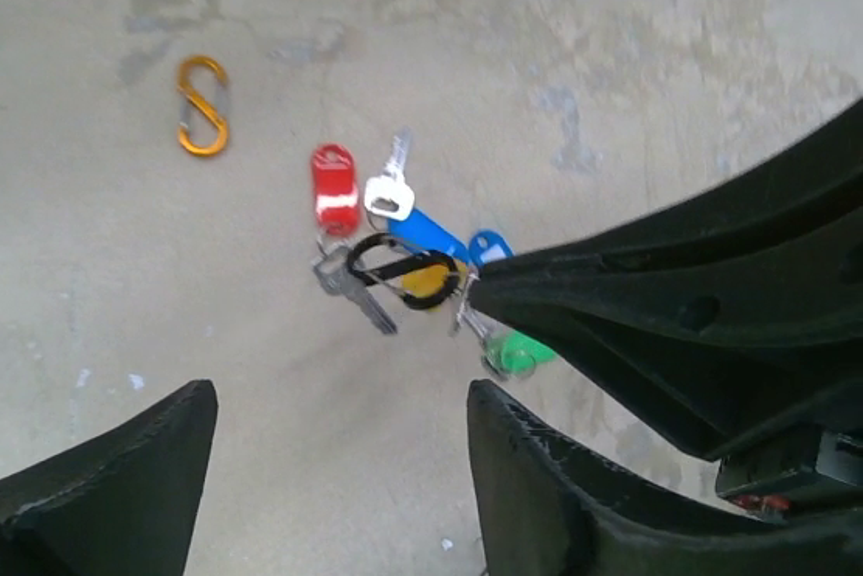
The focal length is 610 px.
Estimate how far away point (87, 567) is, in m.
0.08
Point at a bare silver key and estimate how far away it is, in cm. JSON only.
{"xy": [329, 270], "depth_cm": 29.9}
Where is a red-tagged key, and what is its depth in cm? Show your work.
Pixel: (332, 170)
Opposite edges: (331, 143), (340, 236)
Size in pixels = √((340 − 331)² + (236 − 143)²) = 93 px
Real size ≈ 4.9 cm
Distance from the camera = focal length × real size / size in pixels = 610 × 4.9 / 93 = 32.1 cm
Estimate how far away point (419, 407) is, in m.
0.30
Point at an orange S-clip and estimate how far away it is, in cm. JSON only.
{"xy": [191, 100], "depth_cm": 29.1}
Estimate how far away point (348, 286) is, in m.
0.30
